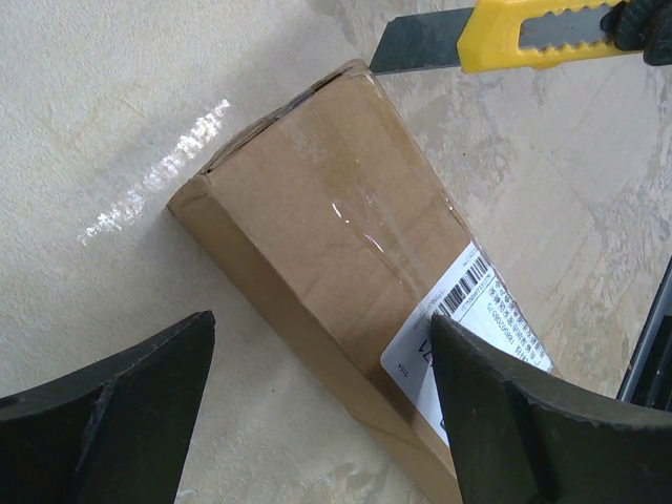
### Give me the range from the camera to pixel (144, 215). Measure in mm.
The camera is separated from pixel (144, 215) by 167 mm.

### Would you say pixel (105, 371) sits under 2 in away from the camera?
no

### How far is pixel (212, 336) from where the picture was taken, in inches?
From where the picture was taken, pixel (212, 336) is about 5.8 in away.

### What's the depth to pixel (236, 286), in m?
From the viewpoint of this photo, pixel (236, 286) is 0.180 m away.

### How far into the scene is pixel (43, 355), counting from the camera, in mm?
From the viewpoint of this photo, pixel (43, 355) is 150 mm away.

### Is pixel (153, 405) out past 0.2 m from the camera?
no

